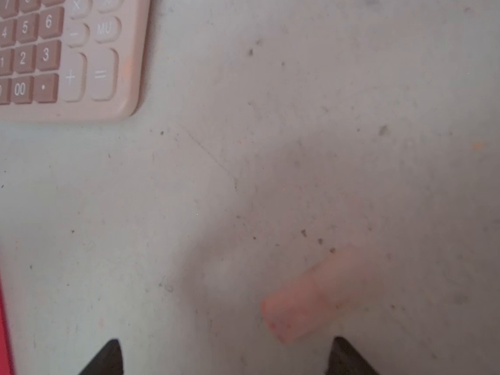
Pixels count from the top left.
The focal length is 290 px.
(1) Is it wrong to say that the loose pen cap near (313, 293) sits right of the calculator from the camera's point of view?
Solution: no
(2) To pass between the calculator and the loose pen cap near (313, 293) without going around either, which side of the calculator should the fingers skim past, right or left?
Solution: right
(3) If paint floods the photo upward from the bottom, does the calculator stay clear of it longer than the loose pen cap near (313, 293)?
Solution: yes
